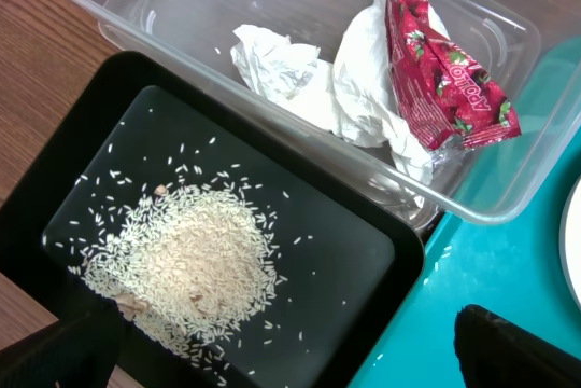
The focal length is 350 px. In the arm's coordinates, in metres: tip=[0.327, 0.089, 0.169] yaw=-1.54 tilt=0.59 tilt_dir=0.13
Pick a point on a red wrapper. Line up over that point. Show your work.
Red wrapper: pixel (440, 81)
Spot straight below the gripper: (305, 267)
Offset right in the picture ≈ 0.084 m
Offset up in the picture ≈ 0.115 m
Picture right, in the arm's axes = (cos(yaw), sin(yaw)) = (cos(-1.54), sin(-1.54)) = (0.031, -1.000)
Picture up, in the arm's axes = (-sin(yaw), cos(yaw)) = (1.000, 0.031)
Move = offset right * picture right + offset up * picture up = 0.084 * (0.031, -1.000) + 0.115 * (1.000, 0.031) = (0.118, -0.080) m
Target = tip + move = (0.327, 0.089) + (0.118, -0.080) = (0.445, 0.009) m
Length of the move = sqrt(0.118^2 + (-0.080)^2) = 0.143 m
Lined up to begin with (within 0.02 m)? 0.143 >= 0.02, so no
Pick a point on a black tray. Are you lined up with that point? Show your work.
Black tray: pixel (343, 248)
Spot straight below the gripper: (305, 267)
Offset right in the picture ≈ 0.029 m
Offset up in the picture ≈ 0.015 m
Picture right, in the arm's axes = (cos(yaw), sin(yaw)) = (cos(-1.54), sin(-1.54)) = (0.031, -1.000)
Picture up, in the arm's axes = (-sin(yaw), cos(yaw)) = (1.000, 0.031)
Move = offset right * picture right + offset up * picture up = 0.029 * (0.031, -1.000) + 0.015 * (1.000, 0.031) = (0.016, -0.029) m
Target = tip + move = (0.327, 0.089) + (0.016, -0.029) = (0.343, 0.060) m
Length of the move = sqrt(0.016^2 + (-0.029)^2) = 0.033 m
Lined up (within 0.02 m)? 0.033 >= 0.02, so no
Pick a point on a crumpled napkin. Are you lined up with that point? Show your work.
Crumpled napkin: pixel (300, 86)
Spot straight below the gripper: (305, 267)
Offset right in the picture ≈ -0.001 m
Offset up in the picture ≈ 0.121 m
Picture right, in the arm's axes = (cos(yaw), sin(yaw)) = (cos(-1.54), sin(-1.54)) = (0.031, -1.000)
Picture up, in the arm's axes = (-sin(yaw), cos(yaw)) = (1.000, 0.031)
Move = offset right * picture right + offset up * picture up = -0.001 * (0.031, -1.000) + 0.121 * (1.000, 0.031) = (0.121, 0.005) m
Target = tip + move = (0.327, 0.089) + (0.121, 0.005) = (0.448, 0.094) m
Length of the move = sqrt(0.121^2 + 0.005^2) = 0.121 m
Lined up (within 0.02 m)? 0.121 >= 0.02, so no
